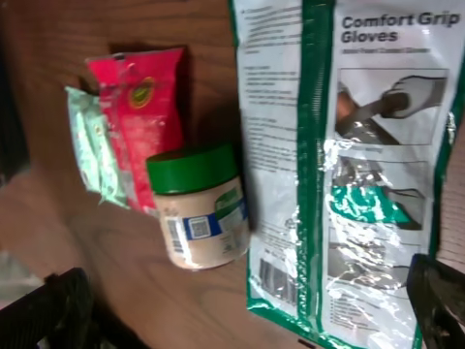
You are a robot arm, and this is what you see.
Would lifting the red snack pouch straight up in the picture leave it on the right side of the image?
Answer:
No.
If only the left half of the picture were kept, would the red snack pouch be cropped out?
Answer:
No.
